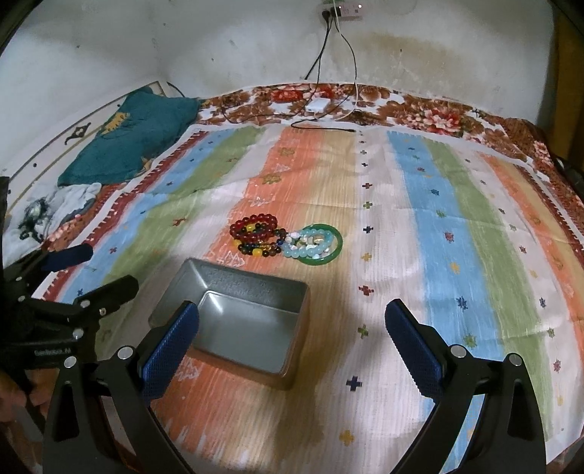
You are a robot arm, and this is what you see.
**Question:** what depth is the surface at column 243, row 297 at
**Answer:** 26.3 cm.

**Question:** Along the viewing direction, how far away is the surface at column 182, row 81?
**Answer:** 96.2 cm.

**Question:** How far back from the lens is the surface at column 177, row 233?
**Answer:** 37.5 cm.

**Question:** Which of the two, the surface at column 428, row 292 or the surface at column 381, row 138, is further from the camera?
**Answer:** The surface at column 381, row 138.

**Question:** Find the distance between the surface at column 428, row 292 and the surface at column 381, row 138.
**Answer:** 49.2 cm.

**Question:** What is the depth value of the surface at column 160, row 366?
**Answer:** 6.6 cm.

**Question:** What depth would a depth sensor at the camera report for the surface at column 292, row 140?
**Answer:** 60.1 cm.

